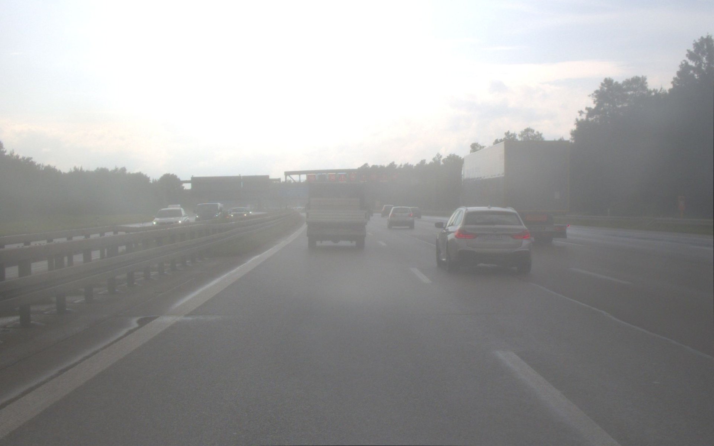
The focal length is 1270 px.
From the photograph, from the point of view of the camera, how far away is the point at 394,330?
1530 cm

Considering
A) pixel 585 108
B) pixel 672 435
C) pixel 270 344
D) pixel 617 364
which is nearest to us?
pixel 672 435

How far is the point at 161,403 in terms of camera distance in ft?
31.8

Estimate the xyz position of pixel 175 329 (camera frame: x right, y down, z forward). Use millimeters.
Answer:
(-2172, 1338, 15481)

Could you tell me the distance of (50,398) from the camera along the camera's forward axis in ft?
32.9

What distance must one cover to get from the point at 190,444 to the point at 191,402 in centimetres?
156

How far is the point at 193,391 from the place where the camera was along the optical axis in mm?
10255

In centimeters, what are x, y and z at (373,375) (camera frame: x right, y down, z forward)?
(17, 137, 1122)

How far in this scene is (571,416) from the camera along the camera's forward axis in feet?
31.0

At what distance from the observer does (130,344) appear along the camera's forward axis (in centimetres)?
1399

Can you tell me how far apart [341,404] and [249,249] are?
2896 cm

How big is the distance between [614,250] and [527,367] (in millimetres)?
36804

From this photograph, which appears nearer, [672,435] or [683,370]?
[672,435]

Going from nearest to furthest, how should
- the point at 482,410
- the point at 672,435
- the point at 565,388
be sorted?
1. the point at 672,435
2. the point at 482,410
3. the point at 565,388

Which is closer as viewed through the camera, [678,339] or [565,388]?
[565,388]

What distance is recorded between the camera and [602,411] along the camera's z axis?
9.38 meters

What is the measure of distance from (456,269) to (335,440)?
17874 millimetres

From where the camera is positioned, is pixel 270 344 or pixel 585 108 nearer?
pixel 270 344

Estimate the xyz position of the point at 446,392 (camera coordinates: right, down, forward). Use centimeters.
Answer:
(74, 139, 1024)

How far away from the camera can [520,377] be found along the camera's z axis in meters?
11.3

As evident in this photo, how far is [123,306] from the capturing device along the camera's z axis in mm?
18888

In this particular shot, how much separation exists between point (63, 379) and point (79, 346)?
2.79 metres

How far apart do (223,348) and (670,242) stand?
36558 mm
